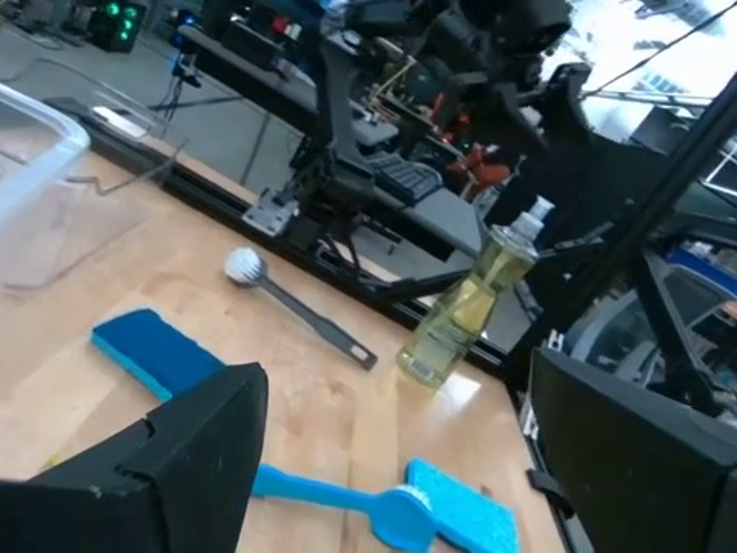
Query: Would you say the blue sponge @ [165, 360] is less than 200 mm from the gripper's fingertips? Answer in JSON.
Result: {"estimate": false}
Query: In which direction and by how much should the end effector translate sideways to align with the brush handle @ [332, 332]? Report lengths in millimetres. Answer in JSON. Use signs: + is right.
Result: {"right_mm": -29}
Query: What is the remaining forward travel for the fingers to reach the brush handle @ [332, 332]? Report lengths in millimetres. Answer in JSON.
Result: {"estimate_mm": 402}
